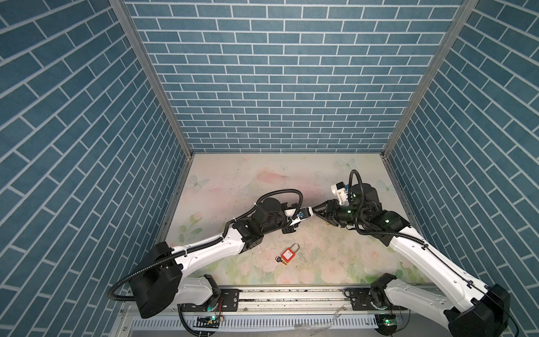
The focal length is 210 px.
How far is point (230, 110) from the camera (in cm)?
104.6
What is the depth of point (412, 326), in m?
0.697
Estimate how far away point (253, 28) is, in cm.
77.3
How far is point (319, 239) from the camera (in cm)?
90.9
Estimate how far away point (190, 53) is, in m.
0.838
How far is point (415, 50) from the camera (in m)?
0.839
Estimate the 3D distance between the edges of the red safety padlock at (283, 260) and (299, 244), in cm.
9.4
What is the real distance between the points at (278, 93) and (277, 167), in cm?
39.4
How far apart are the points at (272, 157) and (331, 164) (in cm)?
34.3
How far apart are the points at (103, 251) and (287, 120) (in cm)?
90.9
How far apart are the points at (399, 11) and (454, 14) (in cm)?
20.7
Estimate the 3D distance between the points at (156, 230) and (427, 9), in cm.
140.6
